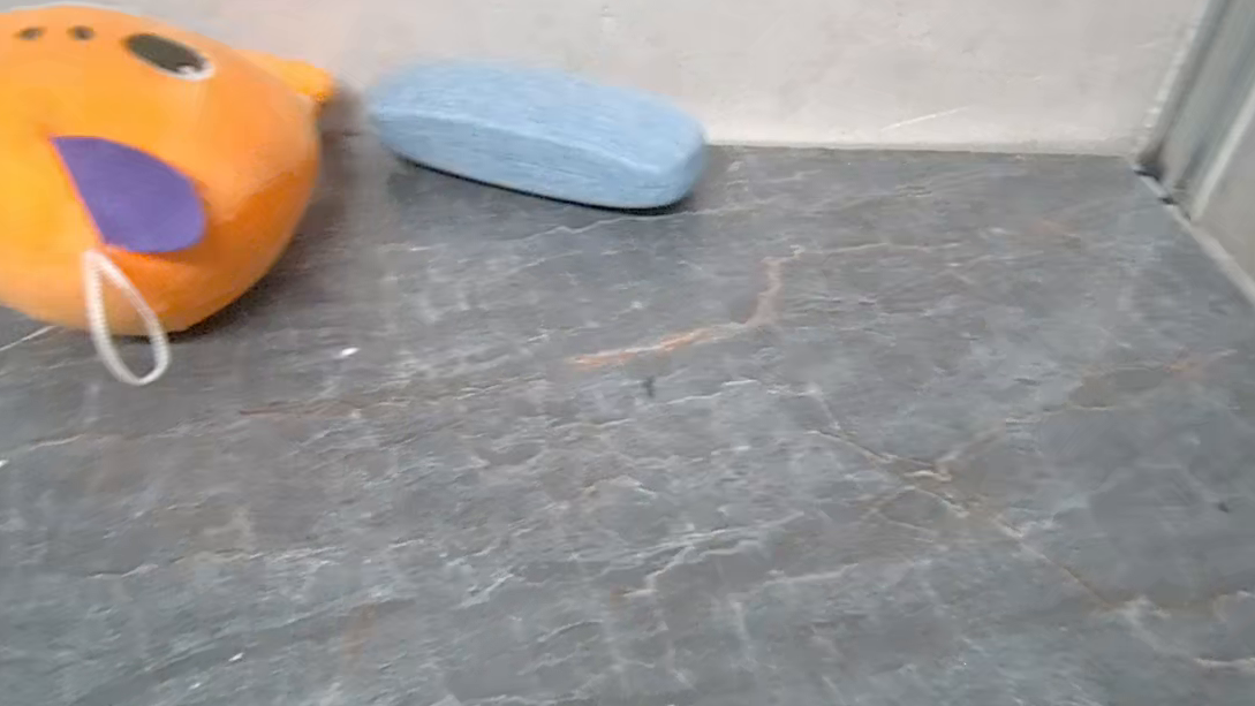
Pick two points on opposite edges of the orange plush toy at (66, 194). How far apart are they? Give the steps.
Physical size ≈ 9.2 cm
Edge pixels: (1, 302), (169, 26)
Apparent size = sqrt((169 - 1)^2 + (302 - 26)^2) = 323 px
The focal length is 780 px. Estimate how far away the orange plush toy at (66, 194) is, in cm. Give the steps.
Depth = focal length * physical size / apparent size = 780 * 9.2 / 323 = 22.2 cm
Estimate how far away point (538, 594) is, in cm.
21.2
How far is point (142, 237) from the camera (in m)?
0.21
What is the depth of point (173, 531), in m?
0.22
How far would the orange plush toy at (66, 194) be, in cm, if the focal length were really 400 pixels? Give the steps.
Depth = focal length * physical size / apparent size = 400 * 9.2 / 323 = 11.4 cm
